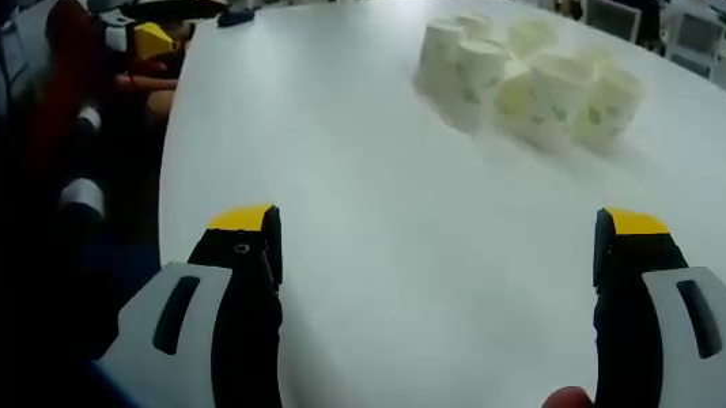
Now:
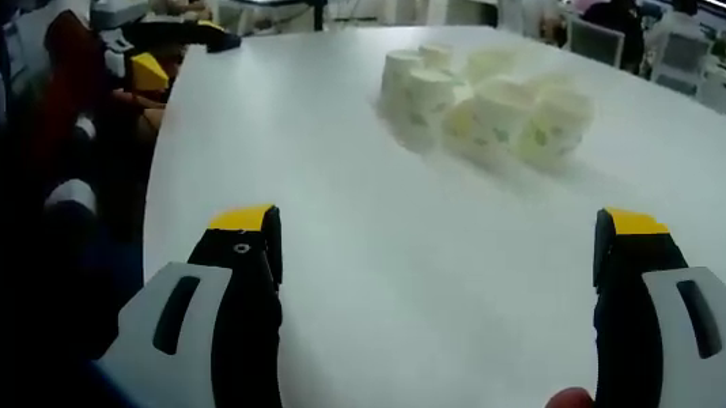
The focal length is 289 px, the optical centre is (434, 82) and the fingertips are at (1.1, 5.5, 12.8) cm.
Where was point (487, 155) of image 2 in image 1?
[540, 134]
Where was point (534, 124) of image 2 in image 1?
[590, 102]
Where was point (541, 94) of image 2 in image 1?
[597, 70]
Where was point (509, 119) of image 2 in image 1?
[566, 95]
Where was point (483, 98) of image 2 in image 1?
[540, 72]
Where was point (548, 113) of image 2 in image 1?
[605, 91]
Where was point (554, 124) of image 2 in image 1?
[609, 102]
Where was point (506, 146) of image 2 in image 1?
[564, 124]
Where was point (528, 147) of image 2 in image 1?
[582, 126]
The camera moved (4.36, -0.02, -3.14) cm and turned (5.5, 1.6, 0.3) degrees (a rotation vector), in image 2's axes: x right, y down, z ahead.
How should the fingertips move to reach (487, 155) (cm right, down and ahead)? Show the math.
Match in image 1: (540, 134)
Lens distortion: too large to triangulate
Depth by eye ≈ 30.3 cm
Right of the camera ≈ 5.7 cm
Down from the camera ≈ 8.0 cm
From the fingertips = (right, down, depth) − fingertips = (5.7, 8.0, 30.3) − (1.1, 5.5, 12.8) = (4.6, 2.5, 17.5) cm
Between the fingers? no
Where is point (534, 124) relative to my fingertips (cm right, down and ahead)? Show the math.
Match in image 1: (590, 102)
Lens distortion: too large to triangulate
Depth by eye ≈ 31.1 cm
Right of the camera ≈ 11.4 cm
Down from the camera ≈ 4.8 cm
From the fingertips = (right, down, depth) − fingertips = (11.4, 4.8, 31.1) − (1.1, 5.5, 12.8) = (10.3, -0.7, 18.3) cm
Between the fingers? no
